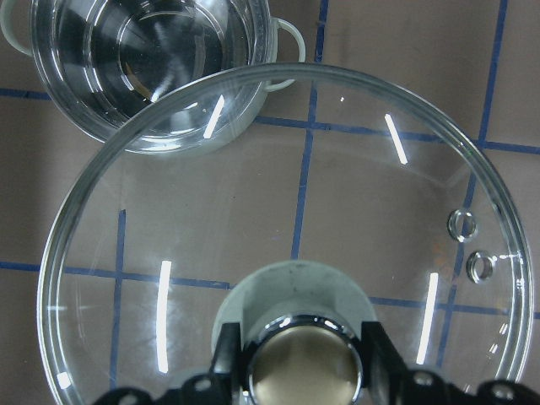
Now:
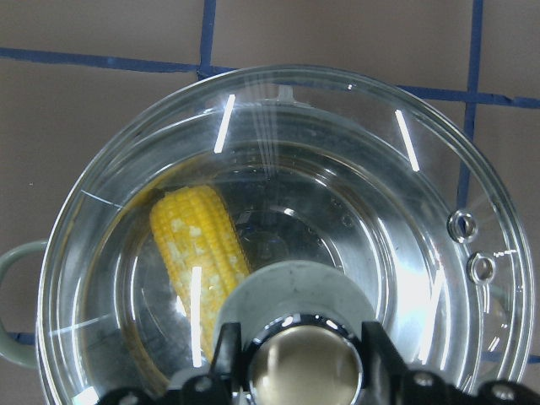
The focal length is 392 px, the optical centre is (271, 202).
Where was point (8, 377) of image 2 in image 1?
[22, 119]
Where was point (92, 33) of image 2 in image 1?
out of view
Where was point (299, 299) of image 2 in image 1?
moved
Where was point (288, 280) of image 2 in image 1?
moved
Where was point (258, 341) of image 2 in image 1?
moved
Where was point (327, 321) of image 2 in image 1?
moved
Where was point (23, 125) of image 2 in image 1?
out of view
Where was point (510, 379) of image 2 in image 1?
moved
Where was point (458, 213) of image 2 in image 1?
moved
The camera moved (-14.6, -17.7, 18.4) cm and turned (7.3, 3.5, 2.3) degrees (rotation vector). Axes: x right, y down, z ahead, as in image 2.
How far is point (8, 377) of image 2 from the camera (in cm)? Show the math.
Same point in image 1: (22, 119)
Lens distortion: small
Corrected for the turn = (22, 119) rotated by (-7.3, -3.5, -2.3) degrees = (-10, 178)
Parallax in y = 178 - 377 = -199 px
Pixels from centre = 178 - 202 = -24 px
Depth = (focal length * move down - pixels from centre * move ahead) / parallax = (392 * (-17.7) - (-24) * 18.4) / (-199) = (-6938.4 - (-441.6)) / (-199) = -6496.8 / (-199) = 32.6 cm
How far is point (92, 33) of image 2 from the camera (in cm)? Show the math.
Same point in image 1: out of view, so can't triangulate
Depth by eye ≈ 32.6 cm
